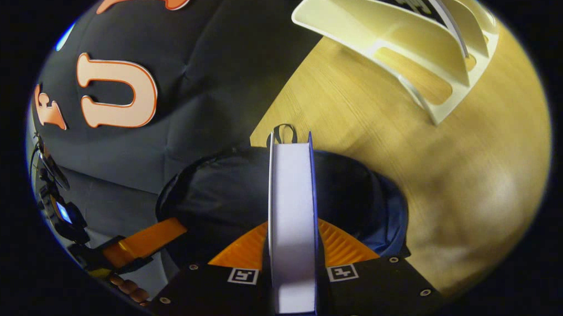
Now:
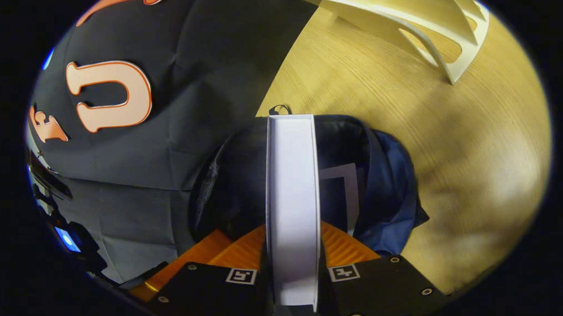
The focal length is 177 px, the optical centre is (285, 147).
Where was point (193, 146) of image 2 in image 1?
[187, 156]
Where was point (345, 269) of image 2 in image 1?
on the gripper
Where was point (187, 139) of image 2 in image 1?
[183, 148]
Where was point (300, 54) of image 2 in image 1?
[302, 80]
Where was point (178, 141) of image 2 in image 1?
[174, 149]
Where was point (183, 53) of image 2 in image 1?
[194, 66]
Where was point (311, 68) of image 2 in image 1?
[310, 96]
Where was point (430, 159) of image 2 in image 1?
[407, 187]
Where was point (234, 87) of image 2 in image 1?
[235, 104]
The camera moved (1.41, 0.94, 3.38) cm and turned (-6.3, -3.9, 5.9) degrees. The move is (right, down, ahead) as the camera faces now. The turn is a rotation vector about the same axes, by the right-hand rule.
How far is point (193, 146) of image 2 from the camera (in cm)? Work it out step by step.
Same point in image 1: (187, 156)
Lens distortion: too large to triangulate
Estimated depth ≈ 61.1 cm
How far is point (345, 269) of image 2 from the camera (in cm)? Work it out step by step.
Same point in image 1: it moves with the camera, so can't triangulate
Estimated depth ≈ 6.0 cm
